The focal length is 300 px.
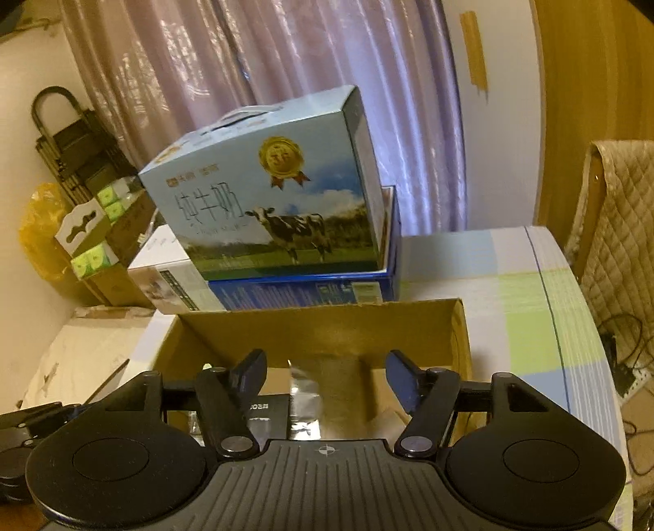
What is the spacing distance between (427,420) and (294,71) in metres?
1.352

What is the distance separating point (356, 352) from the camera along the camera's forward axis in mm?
350

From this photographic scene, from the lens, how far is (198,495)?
0.135 ft

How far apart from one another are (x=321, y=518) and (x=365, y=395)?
1.041ft

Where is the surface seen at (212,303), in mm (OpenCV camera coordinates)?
(-201, 36, 514)

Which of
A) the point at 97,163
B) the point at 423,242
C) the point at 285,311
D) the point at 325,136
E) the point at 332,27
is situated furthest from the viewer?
the point at 97,163

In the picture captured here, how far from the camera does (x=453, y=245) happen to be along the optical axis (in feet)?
1.626

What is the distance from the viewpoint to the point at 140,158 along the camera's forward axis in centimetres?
147.9

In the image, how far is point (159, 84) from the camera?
1118 mm

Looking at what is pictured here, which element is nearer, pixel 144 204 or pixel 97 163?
pixel 144 204

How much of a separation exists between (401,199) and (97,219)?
4.962ft

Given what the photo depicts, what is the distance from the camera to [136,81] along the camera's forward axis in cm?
110.0

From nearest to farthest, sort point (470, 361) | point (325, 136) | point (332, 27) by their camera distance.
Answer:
point (470, 361)
point (325, 136)
point (332, 27)

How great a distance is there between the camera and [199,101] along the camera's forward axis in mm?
1191

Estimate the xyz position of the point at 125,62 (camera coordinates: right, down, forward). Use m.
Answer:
(-1.046, -1.148, 1.008)

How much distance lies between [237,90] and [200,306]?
106.8 cm

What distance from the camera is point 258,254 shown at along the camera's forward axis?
38.9 centimetres

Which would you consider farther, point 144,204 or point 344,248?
point 144,204

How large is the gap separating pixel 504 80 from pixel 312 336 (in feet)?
2.055

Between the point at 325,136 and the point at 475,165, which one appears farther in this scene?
the point at 475,165

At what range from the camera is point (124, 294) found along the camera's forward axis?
43.21 inches

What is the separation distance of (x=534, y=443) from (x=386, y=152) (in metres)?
1.361

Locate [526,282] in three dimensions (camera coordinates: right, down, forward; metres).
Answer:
(0.306, -0.001, 0.397)
